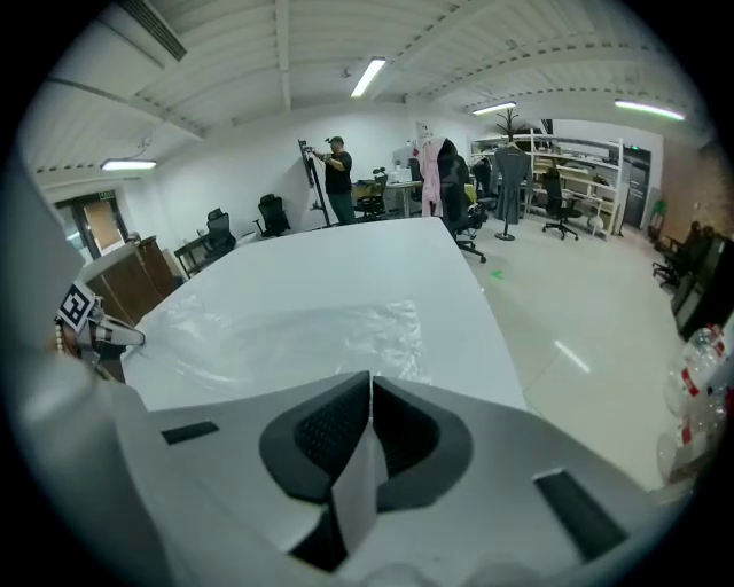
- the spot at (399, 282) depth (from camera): 0.7 feet.
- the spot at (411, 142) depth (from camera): 9.4 feet.
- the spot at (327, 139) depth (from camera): 6.9 feet.
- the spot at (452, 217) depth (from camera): 4.5 feet.
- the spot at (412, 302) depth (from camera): 0.6 feet.
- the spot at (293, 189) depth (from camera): 10.1 feet.
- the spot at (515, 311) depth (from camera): 3.2 feet.
